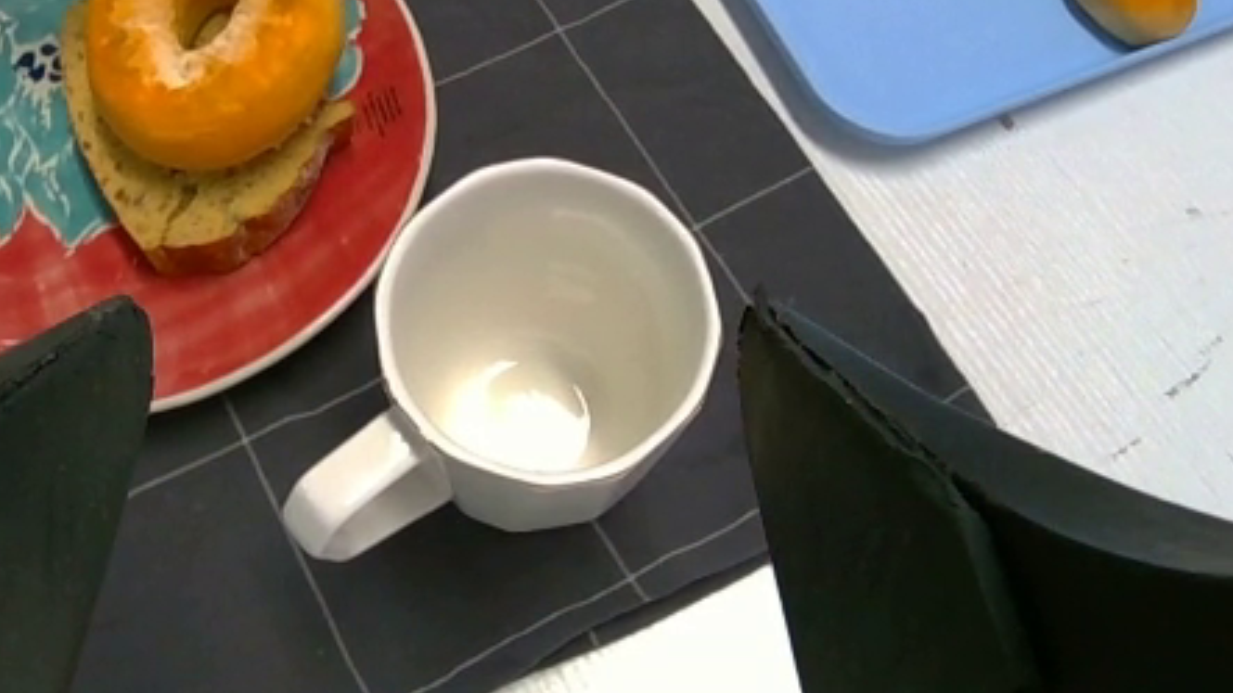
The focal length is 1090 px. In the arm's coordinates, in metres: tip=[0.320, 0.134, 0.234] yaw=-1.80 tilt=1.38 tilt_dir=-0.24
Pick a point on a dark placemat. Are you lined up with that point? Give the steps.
Dark placemat: at (251, 674)
Spot straight below the gripper: (444, 580)
Error right in the picture ≈ -0.056 m
Error up in the picture ≈ -0.027 m
Picture right, in the arm's axes = (cos(yaw), sin(yaw)) = (cos(-1.80), sin(-1.80)) = (-0.227, -0.974)
Picture up, in the arm's axes = (-sin(yaw), cos(yaw)) = (0.974, -0.227)
Move = error right × picture right + error up × picture up = -0.056 × (-0.227, -0.974) + (-0.027) × (0.974, -0.227) = (-0.014, 0.061) m
Target = tip + move = (0.320, 0.134) + (-0.014, 0.061) = (0.306, 0.195) m
Length of the move = √((-0.014)² + 0.061²) = 0.063 m
Lined up (within 0.02 m)? 0.063 ≥ 0.02, so no
